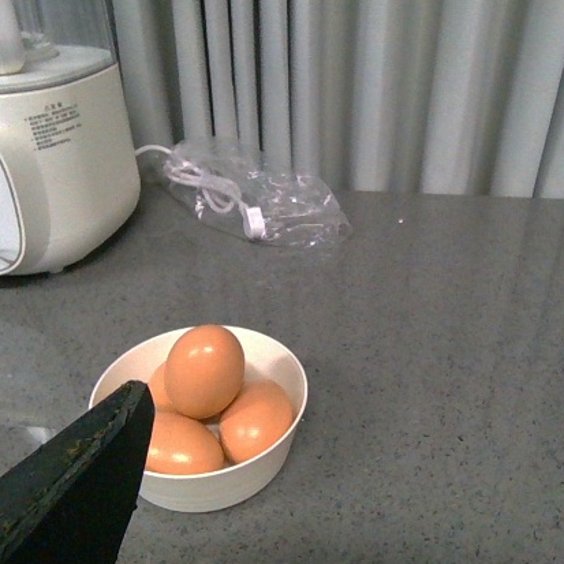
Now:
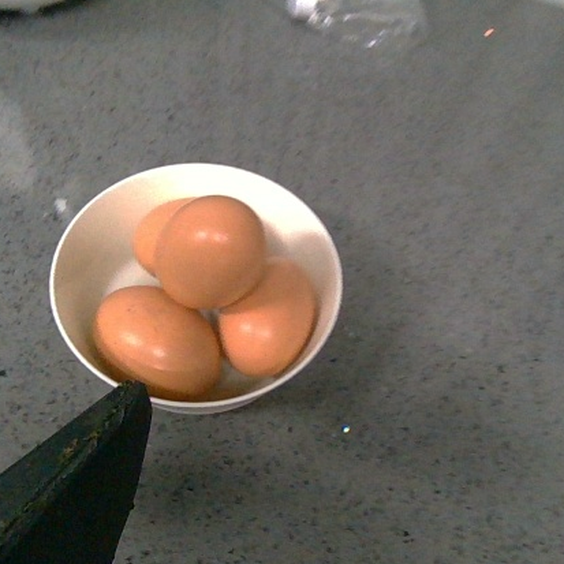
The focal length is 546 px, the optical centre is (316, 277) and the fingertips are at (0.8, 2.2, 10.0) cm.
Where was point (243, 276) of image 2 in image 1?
[229, 379]
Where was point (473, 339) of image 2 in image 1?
[432, 421]
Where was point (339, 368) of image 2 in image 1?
[325, 461]
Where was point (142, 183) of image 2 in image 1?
[149, 346]
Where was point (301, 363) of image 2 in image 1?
[282, 436]
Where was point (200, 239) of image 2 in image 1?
[192, 355]
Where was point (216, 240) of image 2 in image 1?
[204, 352]
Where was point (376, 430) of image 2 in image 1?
[364, 502]
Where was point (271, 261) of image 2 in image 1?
[252, 380]
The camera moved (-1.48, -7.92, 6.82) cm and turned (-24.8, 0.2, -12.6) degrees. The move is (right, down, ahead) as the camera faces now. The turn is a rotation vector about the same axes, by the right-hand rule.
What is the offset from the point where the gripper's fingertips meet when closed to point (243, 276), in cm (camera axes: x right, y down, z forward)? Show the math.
Same point in image 1: (229, 379)
Lens distortion: small
Without the rotation = (229, 379) rotated by (24.8, -0.2, 12.6) degrees = (231, 118)
Parallax in y = 118 - 276 = -158 px
Pixels from centre = 118 - 277 = -159 px
Depth = (focal length · move down - pixels from centre · move ahead) / parallax = (546 · (-7.92) - (-159) · 6.82) / (-158) = (-4324.32 - (-1084.38)) / (-158) = -3239.94 / (-158) = 20.5 cm
Right of the camera = (x - centre x) · depth / focal length = (243 - 316) · 20.5 / 546 = -2.7 cm
Down from the camera = (y - centre y) · depth / focal length = (276 - 277) · 20.5 / 546 = 0.0 cm
Offset = (right, down, depth) - fingertips = (-2.7, 0.0, 20.5) - (0.8, 2.2, 10.0) = (-3.5, -2.2, 10.5) cm
Would the fingertips close on that exact spot? no
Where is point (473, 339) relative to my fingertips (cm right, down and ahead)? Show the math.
Same point in image 1: (432, 421)
Lens distortion: small
Without the rotation = (432, 421) rotated by (24.8, -0.2, 12.6) degrees = (419, 204)
Parallax in y = 204 - 339 = -135 px
Pixels from centre = 204 - 277 = -73 px
Depth = (focal length · move down - pixels from centre · move ahead) / parallax = (546 · (-7.92) - (-73) · 6.82) / (-135) = (-4324.32 - (-497.86)) / (-135) = -3826.46 / (-135) = 28.3 cm
Right of the camera = (x - centre x) · depth / focal length = (473 - 316) · 28.3 / 546 = 8.1 cm
Down from the camera = (y - centre y) · depth / focal length = (339 - 277) · 28.3 / 546 = 3.2 cm
Offset = (right, down, depth) - fingertips = (8.1, 3.2, 28.3) - (0.8, 2.2, 10.0) = (7.3, 1.0, 18.3) cm
Would the fingertips close on that exact spot? no
